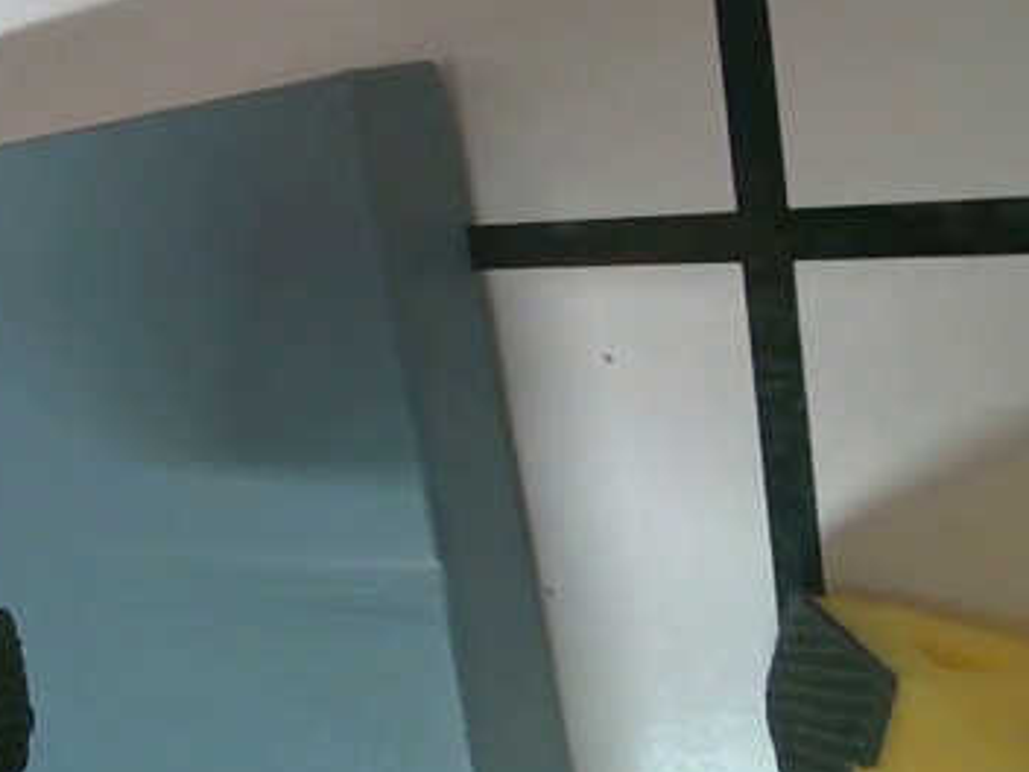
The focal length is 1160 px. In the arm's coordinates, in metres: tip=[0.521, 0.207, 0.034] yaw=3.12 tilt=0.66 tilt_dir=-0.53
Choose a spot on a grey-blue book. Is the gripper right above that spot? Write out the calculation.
Grey-blue book: pixel (86, 463)
Going straight down, the gripper lands at: (430, 643)
Error right in the image ≈ -0.040 m
Error up in the image ≈ 0.008 m
Image right, in the arm's axes = (cos(yaw), sin(yaw)) = (cos(3.12), sin(3.12)) = (-1.000, 0.022)
Image up, in the arm's axes = (-sin(yaw), cos(yaw)) = (-0.022, -1.000)
Move = error right × image right + error up × image up = -0.040 × (-1.000, 0.022) + 0.008 × (-0.022, -1.000) = (0.040, -0.009) m
Goal = tip + move = (0.521, 0.207) + (0.040, -0.009) = (0.561, 0.198) m
Length of the move = √(0.040² + (-0.009)²) = 0.041 m
Lined up (within 0.02 m)? 0.041 ≥ 0.02, so no
